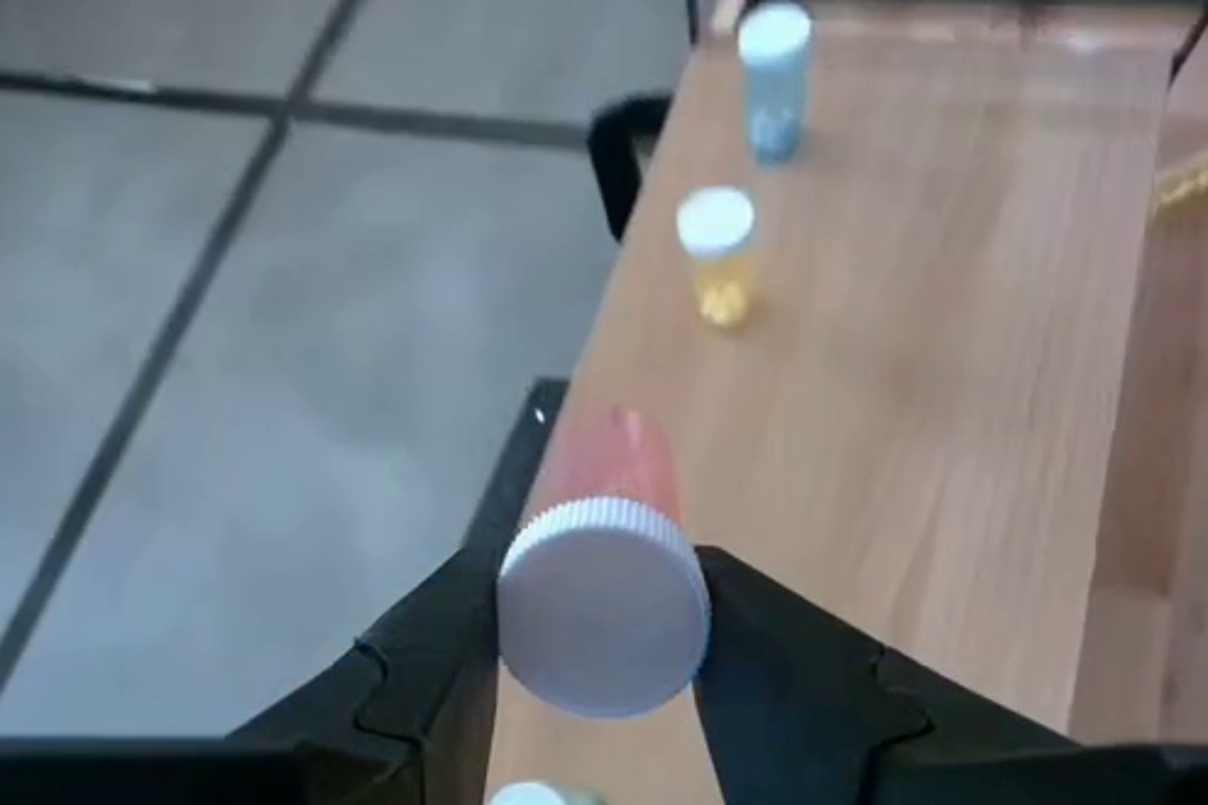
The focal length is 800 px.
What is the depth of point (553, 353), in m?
1.525
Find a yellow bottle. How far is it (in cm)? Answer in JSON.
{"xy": [715, 218], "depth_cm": 27.5}
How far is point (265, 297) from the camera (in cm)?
176.5
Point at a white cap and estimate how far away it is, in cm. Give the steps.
Position in the image: (602, 588)
Edges: (602, 497), (602, 715)
Apparent size = 715 − 497 = 218 px
True size ≈ 2.6 cm
Depth = focal length × true size ÷ apparent size = 800 × 2.6 ÷ 218 = 9.5 cm
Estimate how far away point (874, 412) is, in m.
0.293
